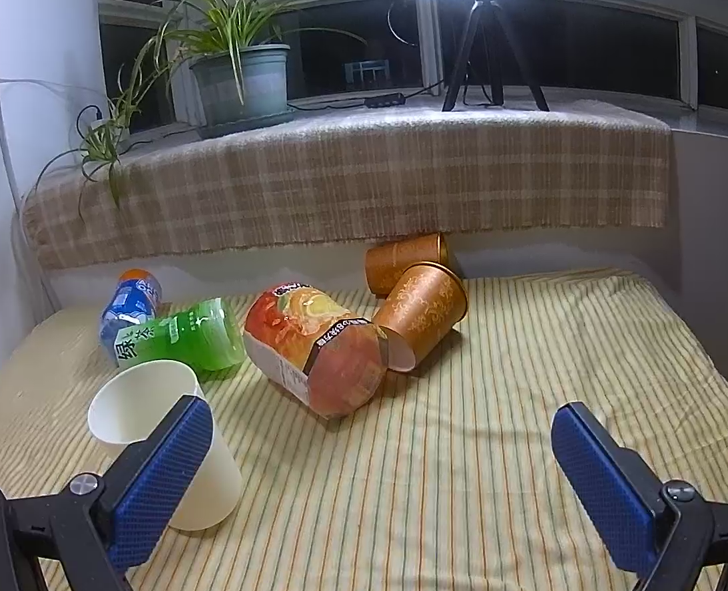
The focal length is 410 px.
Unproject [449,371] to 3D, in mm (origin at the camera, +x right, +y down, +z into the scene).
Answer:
(73, 66, 342)

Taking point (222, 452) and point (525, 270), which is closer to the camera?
point (222, 452)

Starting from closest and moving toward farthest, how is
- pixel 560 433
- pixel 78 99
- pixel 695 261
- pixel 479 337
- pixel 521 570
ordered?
pixel 560 433
pixel 521 570
pixel 479 337
pixel 695 261
pixel 78 99

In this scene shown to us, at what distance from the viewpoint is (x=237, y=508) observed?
0.790 ft

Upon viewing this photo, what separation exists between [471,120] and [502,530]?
37.2cm

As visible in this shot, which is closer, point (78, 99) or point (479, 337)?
point (479, 337)

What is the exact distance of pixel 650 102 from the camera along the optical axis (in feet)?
3.101

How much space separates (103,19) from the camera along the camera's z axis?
0.622 metres

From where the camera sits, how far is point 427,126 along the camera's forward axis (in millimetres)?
396

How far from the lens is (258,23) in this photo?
1.564ft

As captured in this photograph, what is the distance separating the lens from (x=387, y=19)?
98.5cm

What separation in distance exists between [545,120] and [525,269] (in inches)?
7.03

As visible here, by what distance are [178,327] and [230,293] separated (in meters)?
0.179

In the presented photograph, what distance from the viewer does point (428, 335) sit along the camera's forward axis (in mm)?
334

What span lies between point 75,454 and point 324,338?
10.02 inches

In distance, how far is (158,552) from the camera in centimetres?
20.5

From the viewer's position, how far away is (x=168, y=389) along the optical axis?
23.6 cm

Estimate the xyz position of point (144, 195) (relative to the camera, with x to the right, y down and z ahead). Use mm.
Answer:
(-281, -124, 460)

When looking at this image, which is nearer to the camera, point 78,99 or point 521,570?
point 521,570

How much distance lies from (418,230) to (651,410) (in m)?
0.304

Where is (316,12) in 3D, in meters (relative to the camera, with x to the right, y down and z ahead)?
(-0.147, -0.824, 0.990)

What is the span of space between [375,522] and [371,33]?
1.191m

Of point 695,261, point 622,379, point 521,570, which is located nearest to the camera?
point 521,570
